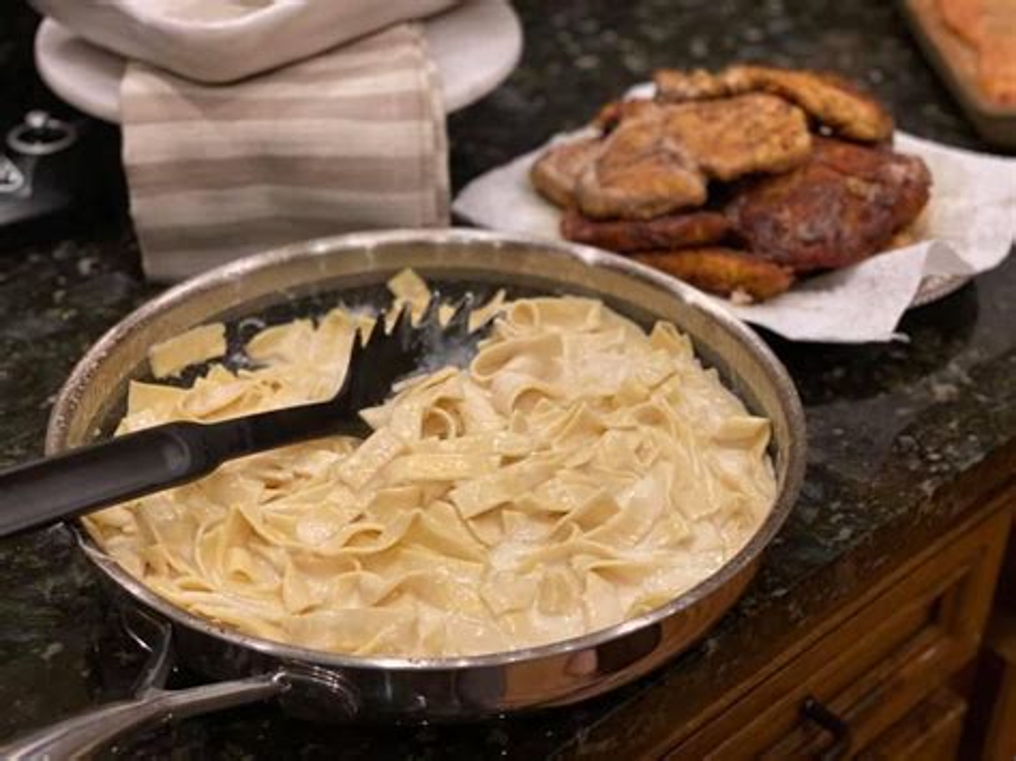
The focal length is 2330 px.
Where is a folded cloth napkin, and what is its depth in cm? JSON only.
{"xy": [284, 153], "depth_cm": 113.4}
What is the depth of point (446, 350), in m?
1.077
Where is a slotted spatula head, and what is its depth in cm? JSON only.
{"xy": [404, 352], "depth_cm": 106.1}
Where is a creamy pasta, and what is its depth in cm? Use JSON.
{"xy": [455, 491], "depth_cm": 97.0}
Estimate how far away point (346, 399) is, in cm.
102.4
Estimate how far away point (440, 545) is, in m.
0.958
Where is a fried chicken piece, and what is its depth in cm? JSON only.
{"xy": [689, 153], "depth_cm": 115.6}
